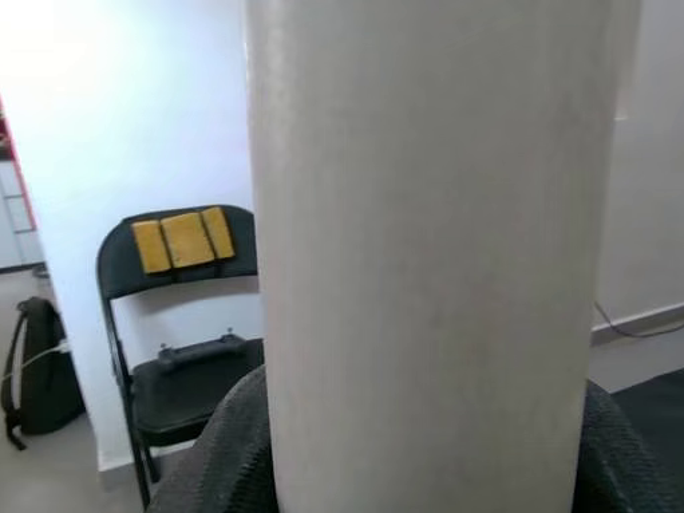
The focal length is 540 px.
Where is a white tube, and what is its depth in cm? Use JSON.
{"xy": [390, 385], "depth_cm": 5.4}
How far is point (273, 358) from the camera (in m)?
0.061
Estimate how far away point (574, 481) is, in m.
0.062
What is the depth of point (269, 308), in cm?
6.1
